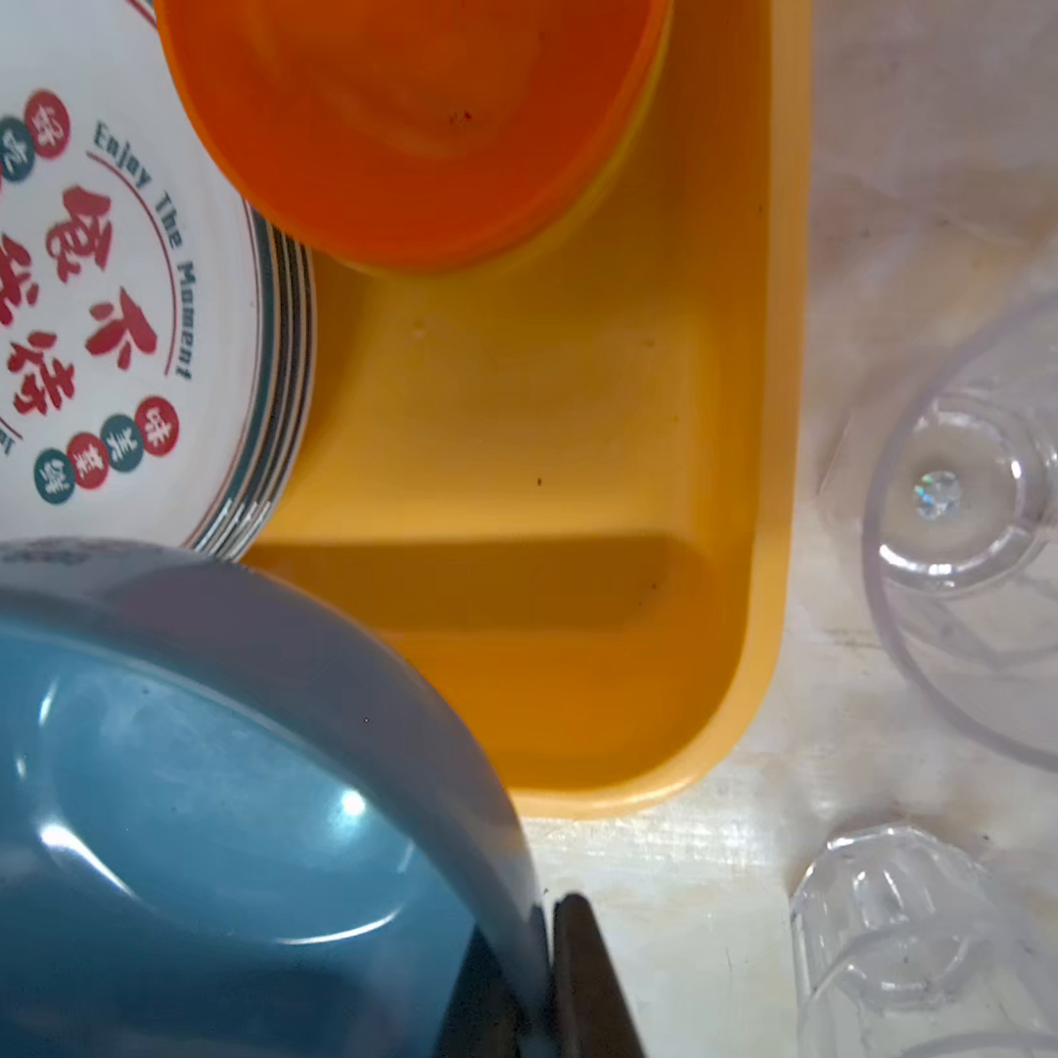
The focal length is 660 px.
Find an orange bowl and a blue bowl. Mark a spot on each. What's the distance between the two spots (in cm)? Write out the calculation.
Orange bowl: pixel (414, 128), depth ≈ 18.5 cm
Blue bowl: pixel (74, 850), depth ≈ 11.8 cm
Difference across the image ≈ 16.9 cm
Depth difference = 18.5 − 11.8 = 6.7 cm
Straight-line distance = √(difference across the image² + depth difference²) = √(16.9² + 6.7²) = 18.2 cm
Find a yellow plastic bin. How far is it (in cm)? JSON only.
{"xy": [537, 503], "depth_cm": 22.5}
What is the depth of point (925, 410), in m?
0.197
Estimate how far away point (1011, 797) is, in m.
0.209
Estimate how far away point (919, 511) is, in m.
0.202
